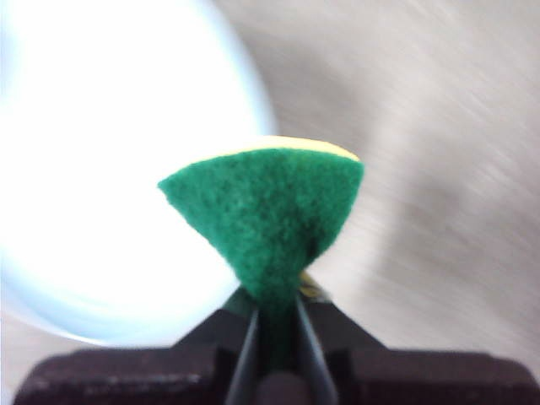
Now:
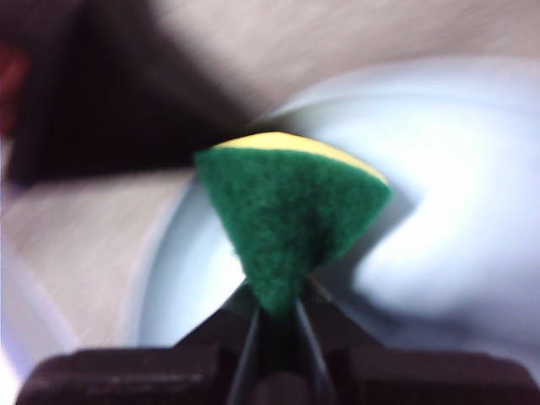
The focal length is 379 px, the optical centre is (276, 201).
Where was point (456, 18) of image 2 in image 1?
out of view
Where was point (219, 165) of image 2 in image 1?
moved
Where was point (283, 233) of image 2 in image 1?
moved
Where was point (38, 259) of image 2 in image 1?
out of view
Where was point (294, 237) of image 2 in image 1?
moved
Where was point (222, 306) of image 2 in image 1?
on the gripper
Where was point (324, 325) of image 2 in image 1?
on the gripper
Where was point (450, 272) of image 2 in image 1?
hidden
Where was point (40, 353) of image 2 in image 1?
out of view
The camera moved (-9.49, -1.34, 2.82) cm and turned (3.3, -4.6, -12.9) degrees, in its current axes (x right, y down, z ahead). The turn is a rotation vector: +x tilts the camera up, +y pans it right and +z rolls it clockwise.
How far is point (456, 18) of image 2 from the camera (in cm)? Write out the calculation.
Match in image 1: out of view, so can't triangulate
Depth ≈ 30.8 cm
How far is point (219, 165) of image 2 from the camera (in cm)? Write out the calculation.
Match in image 1: it moved, so can't triangulate
Depth ≈ 13.8 cm
